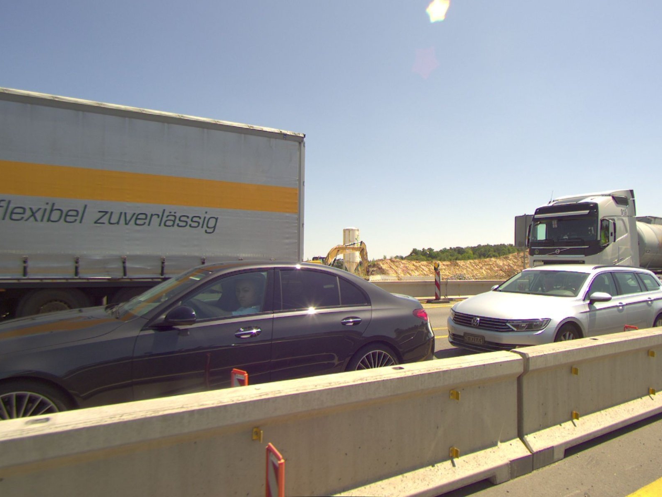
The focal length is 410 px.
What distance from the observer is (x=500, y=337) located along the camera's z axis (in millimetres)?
5441

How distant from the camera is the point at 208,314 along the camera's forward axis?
3.77 m

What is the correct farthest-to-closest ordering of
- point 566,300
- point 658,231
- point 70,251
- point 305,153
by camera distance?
point 658,231
point 305,153
point 70,251
point 566,300

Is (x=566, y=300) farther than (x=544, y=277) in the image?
No

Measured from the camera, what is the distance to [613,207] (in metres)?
13.2

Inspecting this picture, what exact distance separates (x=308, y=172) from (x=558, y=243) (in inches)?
381

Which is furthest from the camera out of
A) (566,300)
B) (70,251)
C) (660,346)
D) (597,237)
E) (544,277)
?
(597,237)

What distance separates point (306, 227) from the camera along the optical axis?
8.65 m

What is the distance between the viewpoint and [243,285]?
3.94 m

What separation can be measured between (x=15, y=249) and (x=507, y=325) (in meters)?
7.53

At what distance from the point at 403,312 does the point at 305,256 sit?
463 centimetres

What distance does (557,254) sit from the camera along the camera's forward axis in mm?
13721

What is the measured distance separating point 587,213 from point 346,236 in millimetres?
50197

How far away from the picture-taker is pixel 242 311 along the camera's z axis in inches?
149

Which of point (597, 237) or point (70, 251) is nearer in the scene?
point (70, 251)

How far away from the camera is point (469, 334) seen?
19.5 feet

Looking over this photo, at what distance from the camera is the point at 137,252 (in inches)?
286

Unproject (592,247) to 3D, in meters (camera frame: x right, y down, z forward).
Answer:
(8.31, -0.04, 12.79)

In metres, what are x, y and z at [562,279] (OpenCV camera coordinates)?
(4.70, 0.61, 8.18)

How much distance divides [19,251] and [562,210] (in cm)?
1487

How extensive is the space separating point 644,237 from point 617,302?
36.8 ft

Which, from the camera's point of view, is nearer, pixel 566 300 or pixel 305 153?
pixel 566 300

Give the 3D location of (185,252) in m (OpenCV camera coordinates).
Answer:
(-2.71, 0.08, 7.63)
